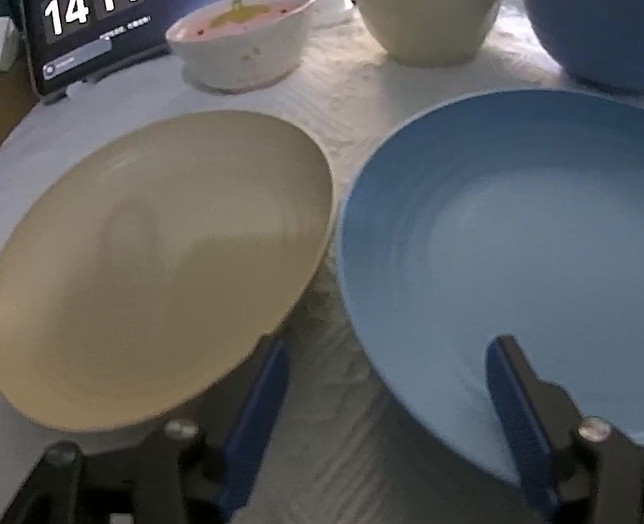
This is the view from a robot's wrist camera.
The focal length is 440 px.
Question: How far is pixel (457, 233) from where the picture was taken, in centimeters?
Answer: 16.7 centimeters

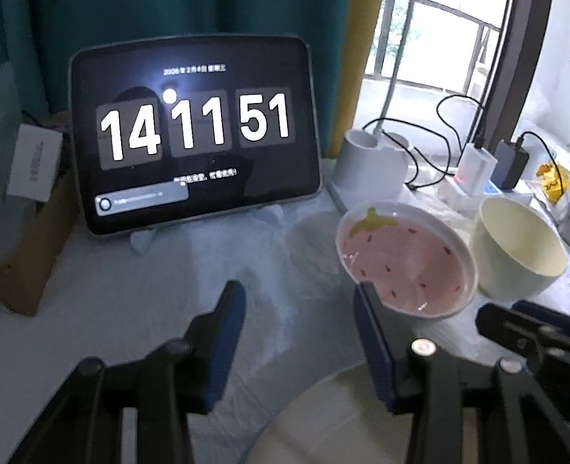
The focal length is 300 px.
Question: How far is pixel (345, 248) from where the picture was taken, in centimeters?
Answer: 24.0 centimeters

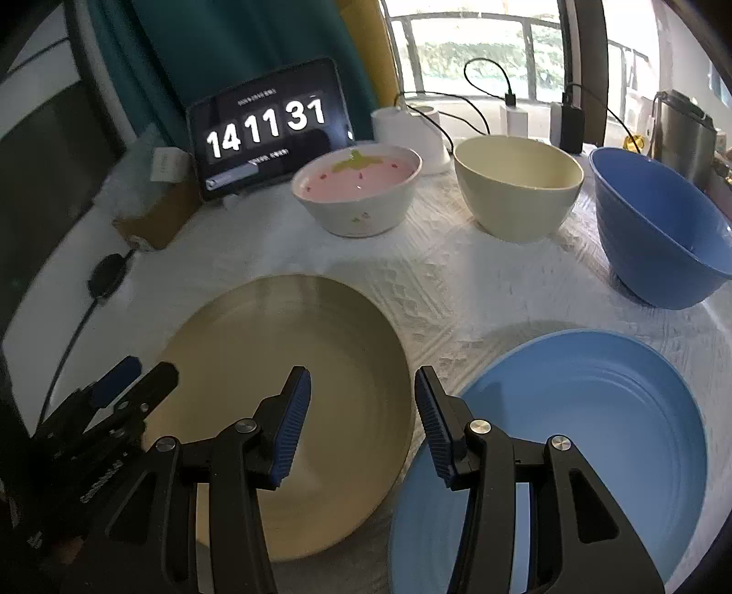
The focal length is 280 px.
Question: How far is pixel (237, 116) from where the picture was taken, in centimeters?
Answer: 32.4 centimeters

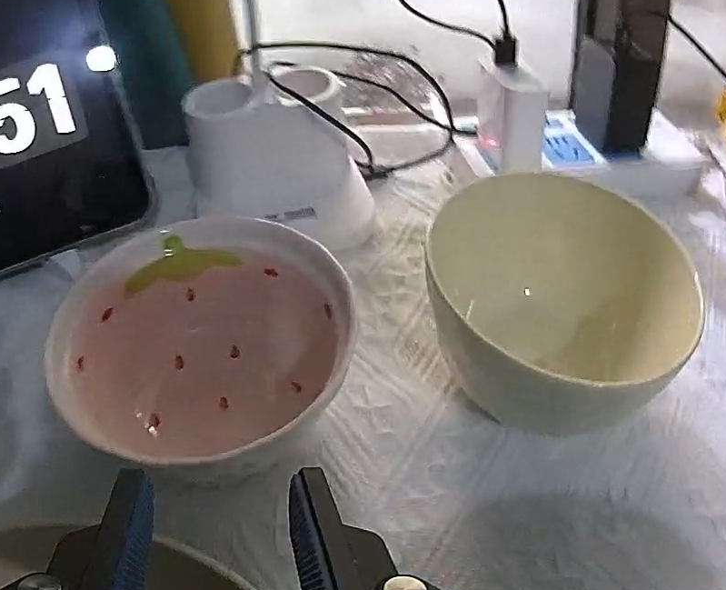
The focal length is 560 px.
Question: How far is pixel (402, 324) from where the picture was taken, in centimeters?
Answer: 27.0 centimeters

